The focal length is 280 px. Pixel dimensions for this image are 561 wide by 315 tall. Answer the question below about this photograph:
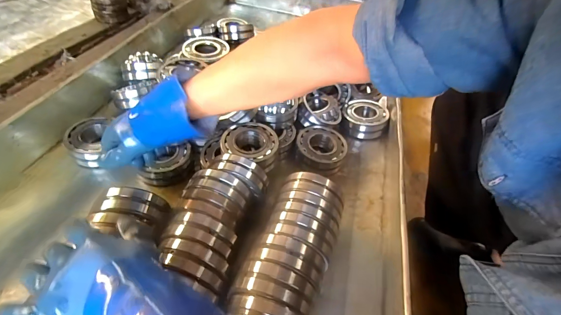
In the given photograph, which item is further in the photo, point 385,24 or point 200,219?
point 200,219

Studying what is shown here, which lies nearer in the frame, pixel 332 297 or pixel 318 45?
pixel 318 45

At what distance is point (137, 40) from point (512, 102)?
35.24 inches

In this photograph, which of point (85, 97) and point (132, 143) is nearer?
point (132, 143)

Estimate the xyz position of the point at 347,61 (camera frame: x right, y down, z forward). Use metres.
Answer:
(0.074, -0.105, 0.313)

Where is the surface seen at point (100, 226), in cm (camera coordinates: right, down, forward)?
(-24.2, 9.3, 37.2)

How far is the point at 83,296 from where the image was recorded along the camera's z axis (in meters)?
0.26

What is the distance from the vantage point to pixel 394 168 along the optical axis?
64.7 cm

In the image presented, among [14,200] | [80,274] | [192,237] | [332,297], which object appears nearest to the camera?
[80,274]

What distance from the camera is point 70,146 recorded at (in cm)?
56.1

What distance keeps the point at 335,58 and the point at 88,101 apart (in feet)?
2.26

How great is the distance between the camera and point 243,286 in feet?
1.16

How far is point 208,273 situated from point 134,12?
125.1 centimetres

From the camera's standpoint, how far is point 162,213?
1.407 feet

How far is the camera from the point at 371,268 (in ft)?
1.62

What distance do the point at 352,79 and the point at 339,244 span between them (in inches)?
12.49

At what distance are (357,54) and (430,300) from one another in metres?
0.54

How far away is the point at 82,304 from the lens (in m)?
0.26

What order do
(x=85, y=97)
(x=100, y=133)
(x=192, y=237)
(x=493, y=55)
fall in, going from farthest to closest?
(x=85, y=97)
(x=100, y=133)
(x=192, y=237)
(x=493, y=55)

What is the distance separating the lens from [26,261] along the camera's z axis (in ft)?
1.45

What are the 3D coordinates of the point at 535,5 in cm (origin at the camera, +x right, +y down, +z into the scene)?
(16.7, -10.0, 18.9)

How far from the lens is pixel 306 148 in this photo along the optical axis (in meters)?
0.63

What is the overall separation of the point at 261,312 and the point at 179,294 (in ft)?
0.35
